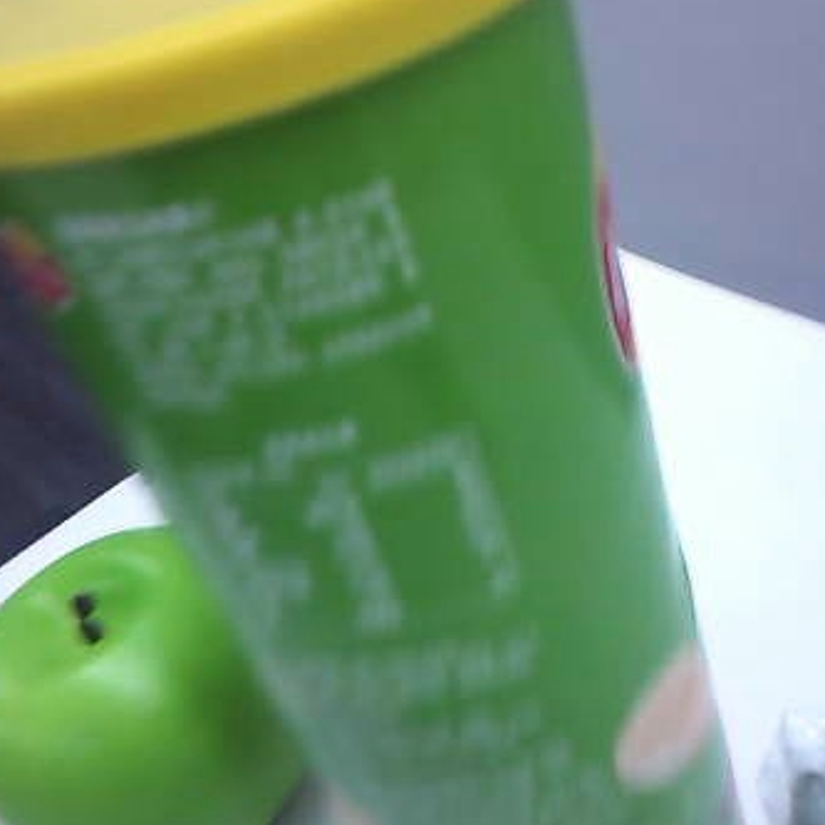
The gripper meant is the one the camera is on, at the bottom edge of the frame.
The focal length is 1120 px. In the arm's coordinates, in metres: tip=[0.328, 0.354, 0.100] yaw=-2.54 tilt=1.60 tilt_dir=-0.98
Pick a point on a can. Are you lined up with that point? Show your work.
Can: pixel (395, 439)
Where the gripper would land if lowered vertically: below the picture
Offset right in the picture ≈ 0.007 m
Offset up in the picture ≈ 0.031 m
Picture right, in the arm's axes = (cos(yaw), sin(yaw)) = (cos(-2.54), sin(-2.54)) = (-0.824, -0.566)
Picture up, in the arm's axes = (-sin(yaw), cos(yaw)) = (0.566, -0.824)
Move = offset right × picture right + offset up × picture up = 0.007 × (-0.824, -0.566) + 0.031 × (0.566, -0.824) = (0.012, -0.030) m
Target = tip + move = (0.328, 0.354) + (0.012, -0.030) = (0.340, 0.324) m
Distance to move = √(0.012² + (-0.030)²) = 0.032 m
Lined up (within 0.02 m)? 0.032 ≥ 0.02, so no
